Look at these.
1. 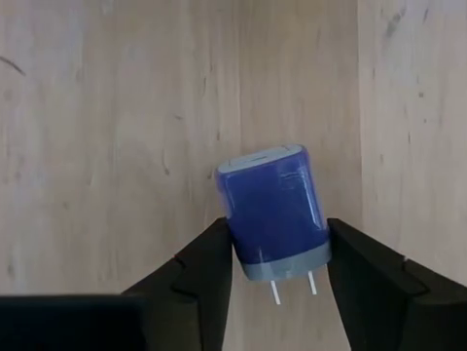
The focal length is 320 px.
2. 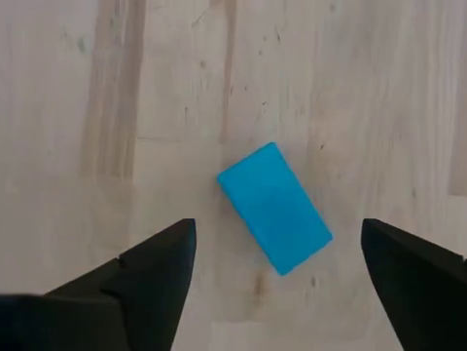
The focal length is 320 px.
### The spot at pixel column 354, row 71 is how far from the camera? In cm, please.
approx. 18.0 centimetres

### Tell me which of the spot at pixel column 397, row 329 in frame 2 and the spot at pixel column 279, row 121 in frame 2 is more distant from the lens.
the spot at pixel column 279, row 121 in frame 2

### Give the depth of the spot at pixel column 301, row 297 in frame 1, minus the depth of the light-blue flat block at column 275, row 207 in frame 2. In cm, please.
-4.1 centimetres

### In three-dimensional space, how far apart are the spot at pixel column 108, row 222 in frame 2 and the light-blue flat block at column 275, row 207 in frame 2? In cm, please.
approx. 8.8 centimetres

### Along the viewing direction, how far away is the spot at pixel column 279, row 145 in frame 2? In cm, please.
approx. 17.7 centimetres

